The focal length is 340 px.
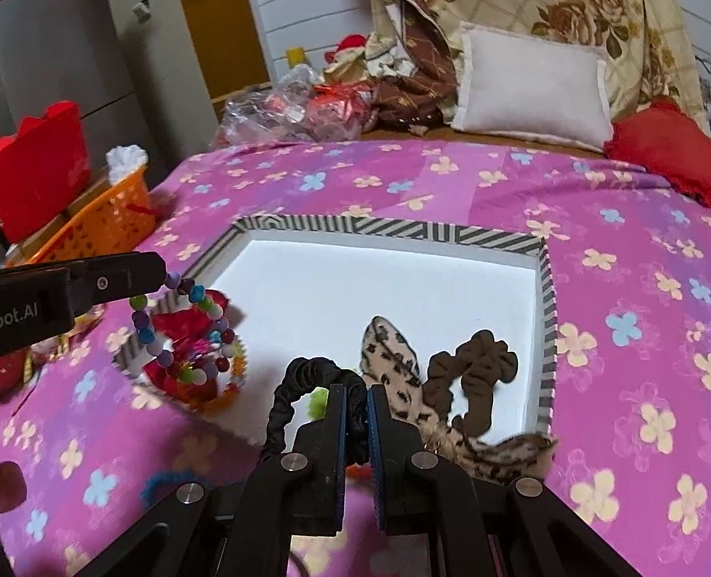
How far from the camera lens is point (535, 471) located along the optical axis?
122mm

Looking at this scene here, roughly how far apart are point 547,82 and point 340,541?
92.3 centimetres

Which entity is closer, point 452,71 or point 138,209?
point 138,209

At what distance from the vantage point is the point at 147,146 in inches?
44.11

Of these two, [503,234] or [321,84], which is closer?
[503,234]

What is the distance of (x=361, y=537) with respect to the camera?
14.9 cm

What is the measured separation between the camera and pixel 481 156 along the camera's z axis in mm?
484

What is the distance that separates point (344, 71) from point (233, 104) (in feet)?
1.134

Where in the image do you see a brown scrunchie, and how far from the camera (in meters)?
(477, 365), 0.190 meters

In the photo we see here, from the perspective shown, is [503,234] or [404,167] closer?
[503,234]

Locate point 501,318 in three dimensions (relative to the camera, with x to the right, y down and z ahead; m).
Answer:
(0.114, 0.023, 0.246)

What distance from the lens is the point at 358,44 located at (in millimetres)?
837

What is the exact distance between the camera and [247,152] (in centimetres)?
74.0

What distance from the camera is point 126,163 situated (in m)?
0.455

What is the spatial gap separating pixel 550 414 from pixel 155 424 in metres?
0.283

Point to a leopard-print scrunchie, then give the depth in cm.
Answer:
(394,353), 18.8 cm

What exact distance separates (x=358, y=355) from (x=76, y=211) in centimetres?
49.9

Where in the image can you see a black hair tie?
[303,375]

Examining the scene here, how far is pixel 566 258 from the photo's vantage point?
0.947 ft

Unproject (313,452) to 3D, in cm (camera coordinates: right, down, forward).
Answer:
(-1.1, 4.3, 8.0)
